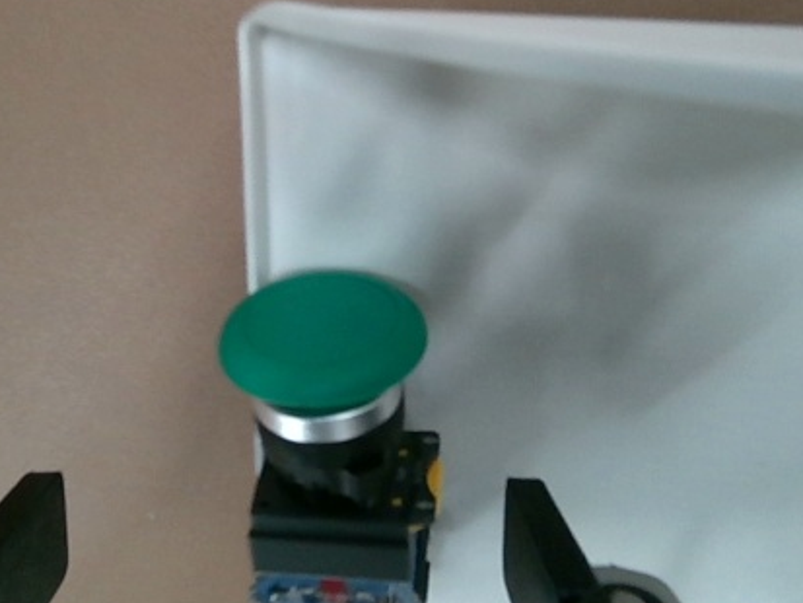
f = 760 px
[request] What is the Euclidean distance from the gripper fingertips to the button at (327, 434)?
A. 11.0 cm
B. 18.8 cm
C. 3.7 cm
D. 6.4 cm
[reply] C
